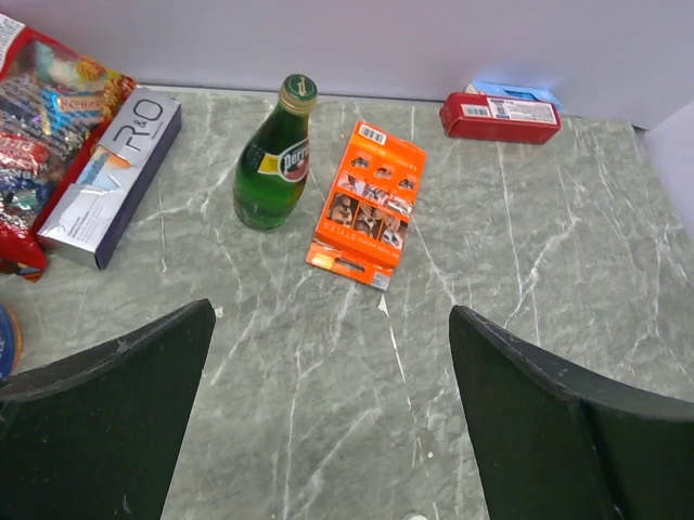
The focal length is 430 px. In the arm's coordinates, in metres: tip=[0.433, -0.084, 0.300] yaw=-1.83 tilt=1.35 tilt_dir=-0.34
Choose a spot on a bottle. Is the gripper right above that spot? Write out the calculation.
Bottle: at (273, 161)
Going straight down, the gripper lands at: (240, 407)
Gap right in the image ≈ -0.006 m (measured in the arm's xy plane; from this camera angle, the point appears right of the landing spot)
Gap up in the image ≈ 0.184 m
Image right, in the arm's axes = (cos(yaw), sin(yaw)) = (cos(-1.83), sin(-1.83)) = (-0.256, -0.967)
Image up, in the arm's axes = (-sin(yaw), cos(yaw)) = (0.967, -0.256)
Move = gap right * image right + gap up * image up = -0.006 * (-0.256, -0.967) + 0.184 * (0.967, -0.256) = (0.179, -0.041) m
Target = tip + move = (0.433, -0.084) + (0.179, -0.041) = (0.612, -0.125) m
Length of the move = sqrt(0.179^2 + (-0.041)^2) = 0.184 m
Lined up (within 0.02 m)? 0.184 >= 0.02, so no
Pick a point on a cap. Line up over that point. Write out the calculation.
Cap: at (299, 91)
Going straight down, the gripper lands at: (240, 407)
Gap right in the image ≈ -0.001 m
Gap up in the image ≈ 0.197 m
Image right, in the arm's axes = (cos(yaw), sin(yaw)) = (cos(-1.83), sin(-1.83)) = (-0.256, -0.967)
Image up, in the arm's axes = (-sin(yaw), cos(yaw)) = (0.967, -0.256)
Move = gap right * image right + gap up * image up = -0.001 * (-0.256, -0.967) + 0.197 * (0.967, -0.256) = (0.191, -0.049) m
Target = tip + move = (0.433, -0.084) + (0.191, -0.049) = (0.624, -0.133) m
Length of the move = sqrt(0.191^2 + (-0.049)^2) = 0.197 m
Lined up to begin with (within 0.02 m)? 0.197 >= 0.02, so no
